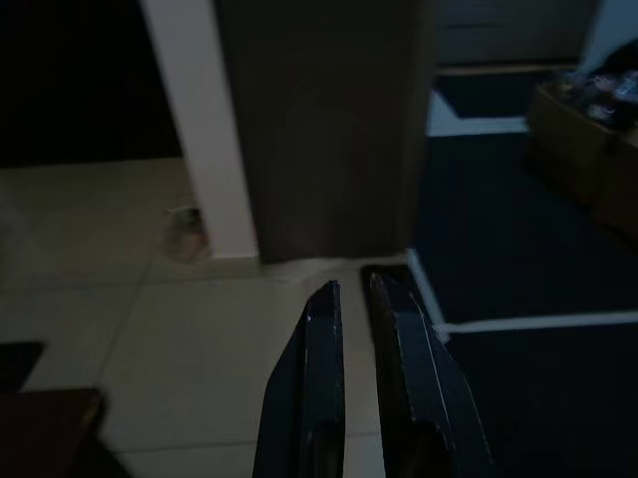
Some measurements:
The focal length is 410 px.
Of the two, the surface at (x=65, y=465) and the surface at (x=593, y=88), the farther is the surface at (x=593, y=88).
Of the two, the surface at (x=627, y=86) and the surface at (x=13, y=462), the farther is the surface at (x=627, y=86).
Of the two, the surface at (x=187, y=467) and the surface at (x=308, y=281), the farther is the surface at (x=308, y=281).
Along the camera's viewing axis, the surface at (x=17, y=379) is 1.057 metres out.
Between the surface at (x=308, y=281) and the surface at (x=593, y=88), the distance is 1.189 metres.
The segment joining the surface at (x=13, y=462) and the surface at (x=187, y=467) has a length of 0.742 metres.
